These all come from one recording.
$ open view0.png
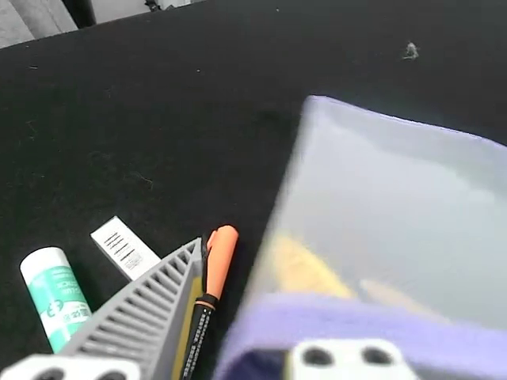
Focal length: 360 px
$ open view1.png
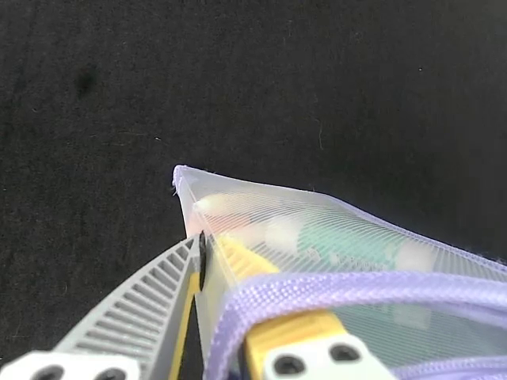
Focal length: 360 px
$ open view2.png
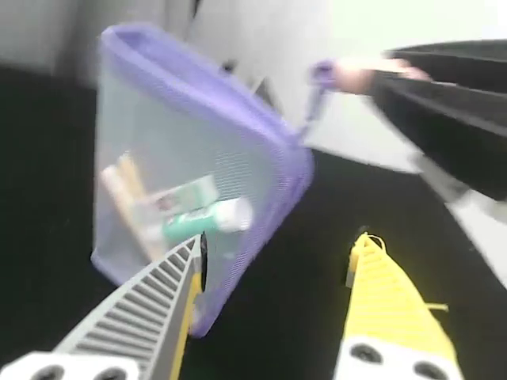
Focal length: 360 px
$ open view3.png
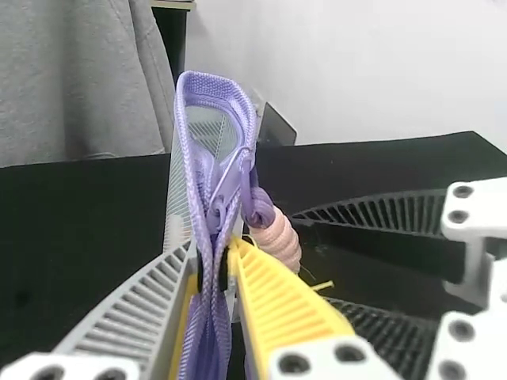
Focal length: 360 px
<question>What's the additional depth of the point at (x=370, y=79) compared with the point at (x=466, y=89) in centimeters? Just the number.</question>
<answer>22.4</answer>
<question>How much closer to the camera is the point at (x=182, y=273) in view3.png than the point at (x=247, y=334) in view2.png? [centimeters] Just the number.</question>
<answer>24.5</answer>
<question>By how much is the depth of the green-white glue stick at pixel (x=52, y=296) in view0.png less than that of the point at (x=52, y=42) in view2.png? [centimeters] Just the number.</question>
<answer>31.5</answer>
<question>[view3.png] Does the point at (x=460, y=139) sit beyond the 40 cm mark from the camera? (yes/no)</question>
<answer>yes</answer>
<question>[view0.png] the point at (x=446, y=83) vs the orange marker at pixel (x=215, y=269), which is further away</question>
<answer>point at (x=446, y=83)</answer>
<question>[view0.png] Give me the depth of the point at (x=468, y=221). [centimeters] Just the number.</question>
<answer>20.4</answer>
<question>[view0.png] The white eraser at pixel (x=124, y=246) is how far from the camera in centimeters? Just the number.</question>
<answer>18.4</answer>
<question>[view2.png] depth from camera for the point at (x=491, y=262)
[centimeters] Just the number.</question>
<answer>72.9</answer>
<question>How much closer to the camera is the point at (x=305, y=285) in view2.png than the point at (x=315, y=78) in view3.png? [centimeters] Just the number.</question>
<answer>70.1</answer>
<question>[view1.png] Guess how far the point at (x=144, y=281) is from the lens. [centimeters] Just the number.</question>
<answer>10.5</answer>
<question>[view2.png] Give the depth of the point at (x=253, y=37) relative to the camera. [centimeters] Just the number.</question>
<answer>136.4</answer>
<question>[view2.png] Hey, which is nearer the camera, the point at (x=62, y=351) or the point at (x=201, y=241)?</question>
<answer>point at (x=62, y=351)</answer>
